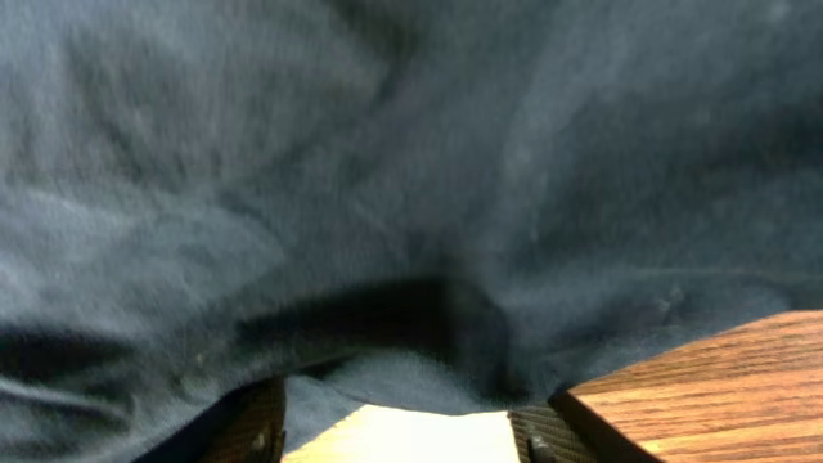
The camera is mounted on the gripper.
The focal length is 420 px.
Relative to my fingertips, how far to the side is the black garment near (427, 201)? Right: 0.4 cm
